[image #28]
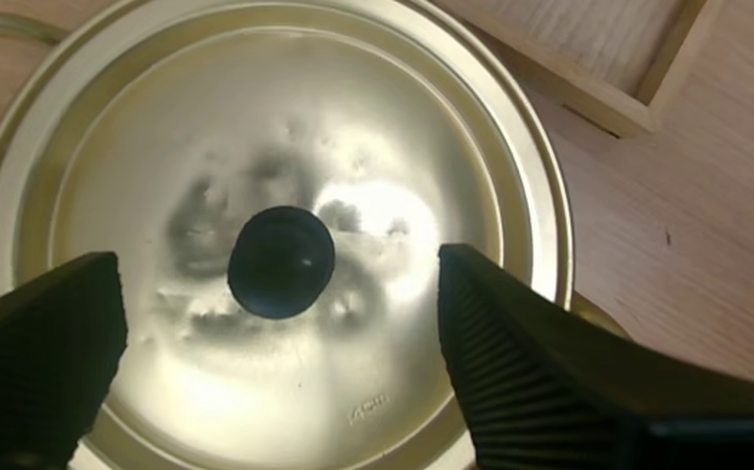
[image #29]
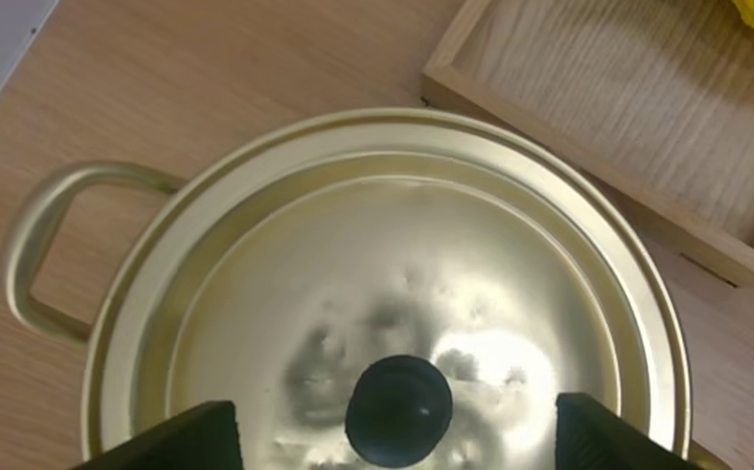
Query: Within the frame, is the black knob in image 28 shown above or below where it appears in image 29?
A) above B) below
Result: A) above
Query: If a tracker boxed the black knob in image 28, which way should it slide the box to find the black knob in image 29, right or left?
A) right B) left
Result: A) right
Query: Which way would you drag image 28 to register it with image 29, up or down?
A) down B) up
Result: A) down
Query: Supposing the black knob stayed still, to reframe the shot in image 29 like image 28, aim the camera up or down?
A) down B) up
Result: A) down
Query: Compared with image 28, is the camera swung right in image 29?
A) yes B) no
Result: B) no
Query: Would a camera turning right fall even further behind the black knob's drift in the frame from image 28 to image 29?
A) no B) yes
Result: A) no
